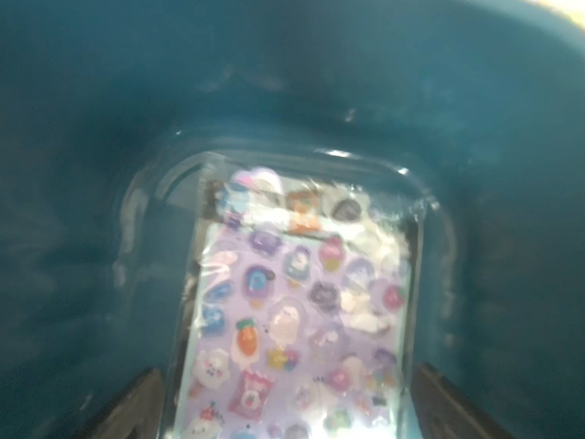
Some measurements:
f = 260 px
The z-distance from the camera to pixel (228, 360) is 9.6 centimeters.
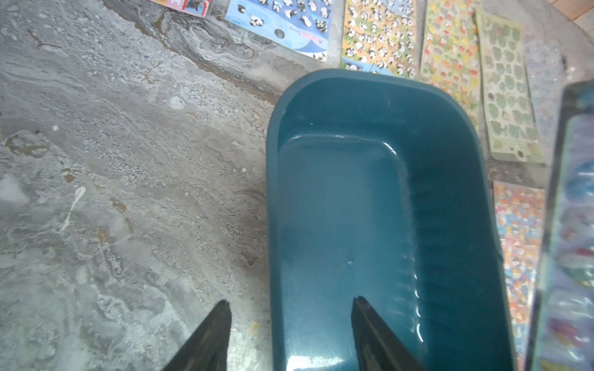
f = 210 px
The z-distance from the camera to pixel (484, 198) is 13.5 centimeters.
